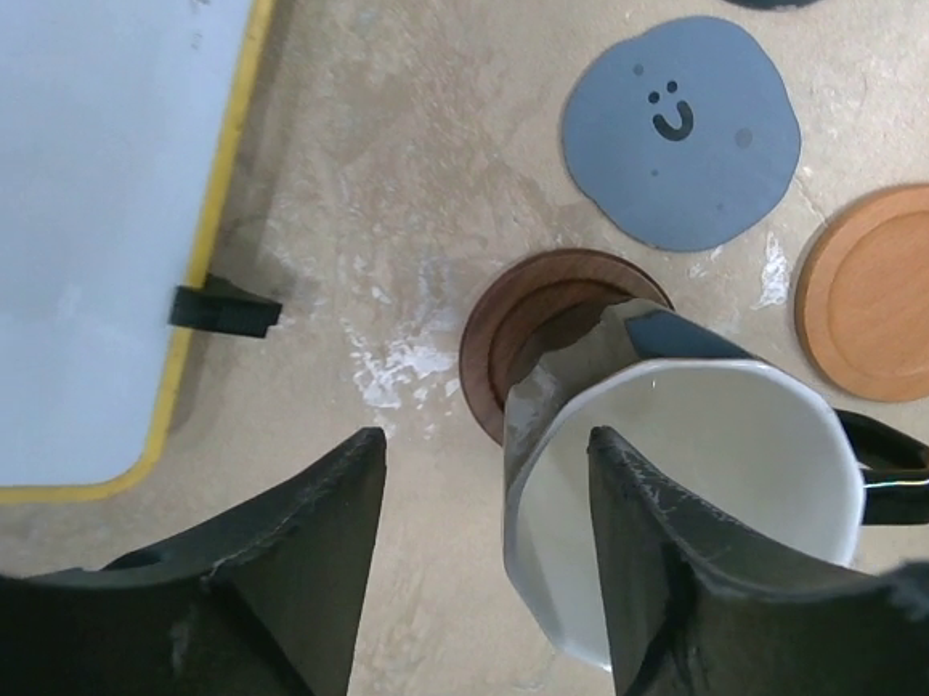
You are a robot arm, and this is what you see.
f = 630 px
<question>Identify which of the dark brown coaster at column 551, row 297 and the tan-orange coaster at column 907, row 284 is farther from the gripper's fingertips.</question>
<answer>the tan-orange coaster</answer>
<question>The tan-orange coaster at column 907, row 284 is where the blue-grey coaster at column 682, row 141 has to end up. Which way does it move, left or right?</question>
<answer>right</answer>
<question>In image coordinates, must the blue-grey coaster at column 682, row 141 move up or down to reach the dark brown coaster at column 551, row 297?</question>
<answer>down</answer>
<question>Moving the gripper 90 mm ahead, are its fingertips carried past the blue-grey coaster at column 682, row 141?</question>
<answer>no</answer>
